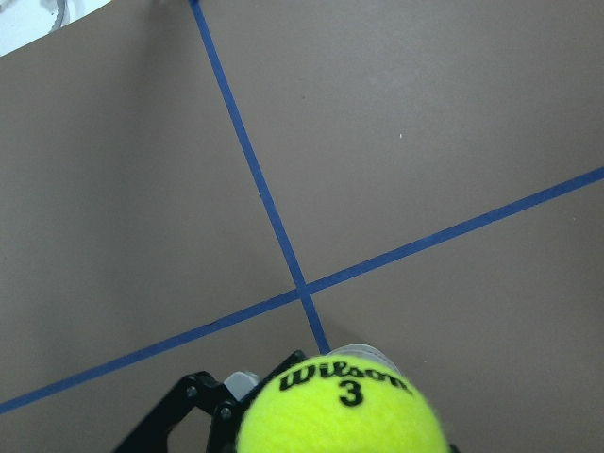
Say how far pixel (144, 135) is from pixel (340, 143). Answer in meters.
0.215 m
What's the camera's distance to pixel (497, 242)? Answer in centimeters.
39.5 cm
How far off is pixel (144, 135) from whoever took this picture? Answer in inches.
18.8 in
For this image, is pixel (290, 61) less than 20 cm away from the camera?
no
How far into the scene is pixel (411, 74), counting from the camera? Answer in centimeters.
44.0 cm
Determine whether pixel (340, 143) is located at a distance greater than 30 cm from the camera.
yes
